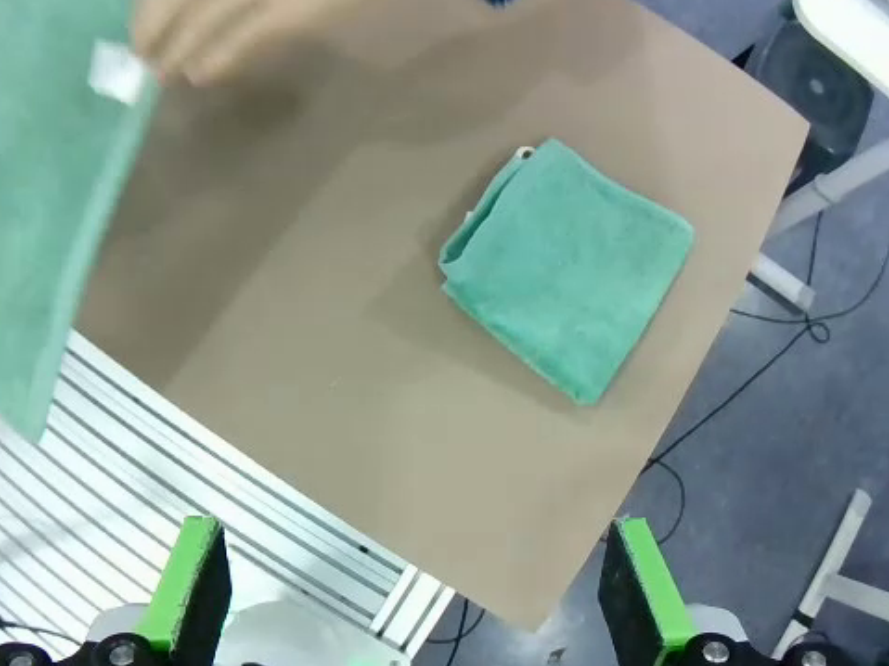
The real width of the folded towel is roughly 7 inches.
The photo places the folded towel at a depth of 22 inches.
